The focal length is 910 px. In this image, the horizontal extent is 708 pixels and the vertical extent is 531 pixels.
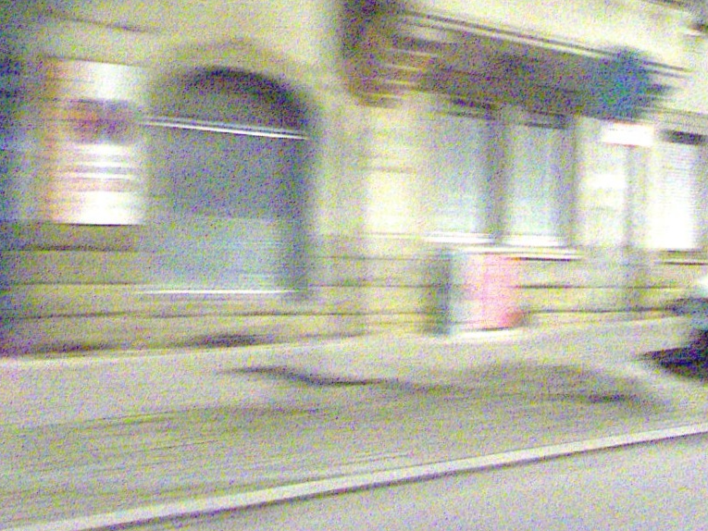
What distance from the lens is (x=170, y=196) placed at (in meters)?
9.38

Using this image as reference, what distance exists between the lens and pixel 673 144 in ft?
48.0

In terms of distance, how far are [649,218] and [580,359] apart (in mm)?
4951

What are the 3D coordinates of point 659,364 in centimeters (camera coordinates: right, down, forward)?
(311, 96, 1006)

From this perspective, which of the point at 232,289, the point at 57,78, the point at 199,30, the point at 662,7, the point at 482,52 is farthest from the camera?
the point at 662,7

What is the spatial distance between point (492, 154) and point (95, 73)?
5.60m

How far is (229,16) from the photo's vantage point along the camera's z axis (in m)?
9.33

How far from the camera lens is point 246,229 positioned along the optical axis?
10.00 m

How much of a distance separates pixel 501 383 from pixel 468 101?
4.74 meters

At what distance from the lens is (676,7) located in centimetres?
1280

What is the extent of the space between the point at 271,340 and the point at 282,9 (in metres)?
3.44

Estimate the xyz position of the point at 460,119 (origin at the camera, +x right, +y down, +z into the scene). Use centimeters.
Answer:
(134, -180, 1187)

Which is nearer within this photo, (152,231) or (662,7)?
(152,231)

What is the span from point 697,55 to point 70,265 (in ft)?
34.4

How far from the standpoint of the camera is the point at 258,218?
10.2 meters

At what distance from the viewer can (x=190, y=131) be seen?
9504mm

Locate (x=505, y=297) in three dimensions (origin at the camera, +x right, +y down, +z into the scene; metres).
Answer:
(1.88, 0.37, 11.98)

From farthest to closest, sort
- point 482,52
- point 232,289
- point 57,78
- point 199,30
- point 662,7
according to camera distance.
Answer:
1. point 662,7
2. point 482,52
3. point 232,289
4. point 199,30
5. point 57,78

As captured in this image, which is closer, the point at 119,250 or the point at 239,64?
the point at 119,250

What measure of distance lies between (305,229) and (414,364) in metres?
2.25

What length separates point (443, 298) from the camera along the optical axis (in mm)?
11279

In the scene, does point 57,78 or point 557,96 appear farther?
point 557,96

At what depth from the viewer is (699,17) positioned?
577 inches
